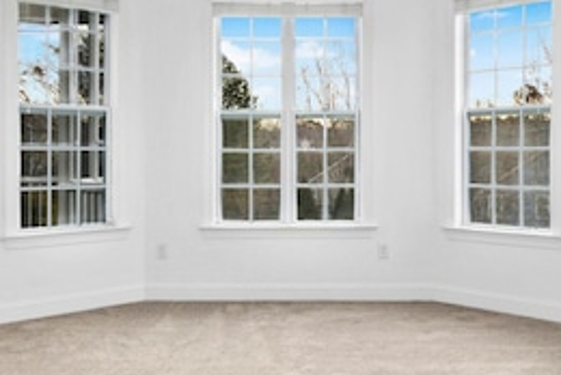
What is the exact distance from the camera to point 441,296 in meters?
5.92

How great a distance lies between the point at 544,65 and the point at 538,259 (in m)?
1.36

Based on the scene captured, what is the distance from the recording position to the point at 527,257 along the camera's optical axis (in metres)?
5.41

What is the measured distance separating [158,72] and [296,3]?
1.20 metres

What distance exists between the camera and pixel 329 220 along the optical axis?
6.09 meters

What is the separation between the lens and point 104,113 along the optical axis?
5743 mm

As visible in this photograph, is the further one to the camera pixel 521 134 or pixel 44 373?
pixel 521 134

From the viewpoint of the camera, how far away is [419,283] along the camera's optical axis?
6.00 m

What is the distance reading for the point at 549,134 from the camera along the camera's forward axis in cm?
537

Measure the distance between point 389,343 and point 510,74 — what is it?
2.24m

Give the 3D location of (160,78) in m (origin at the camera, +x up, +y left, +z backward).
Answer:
(0.84, 0.92, -5.91)

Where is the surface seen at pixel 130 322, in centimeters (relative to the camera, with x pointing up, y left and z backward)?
(-91, 101, -522)

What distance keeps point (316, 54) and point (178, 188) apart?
1.51 metres

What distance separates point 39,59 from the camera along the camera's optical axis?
543cm

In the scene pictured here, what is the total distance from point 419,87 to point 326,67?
0.74 meters

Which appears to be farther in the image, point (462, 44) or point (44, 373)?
point (462, 44)

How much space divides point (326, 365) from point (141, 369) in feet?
3.25

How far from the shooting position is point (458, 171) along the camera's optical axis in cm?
585

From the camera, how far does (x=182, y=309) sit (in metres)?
5.65

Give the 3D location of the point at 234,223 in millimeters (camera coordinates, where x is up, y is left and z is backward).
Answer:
(-275, 361, -6023)

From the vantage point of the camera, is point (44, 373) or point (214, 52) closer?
point (44, 373)
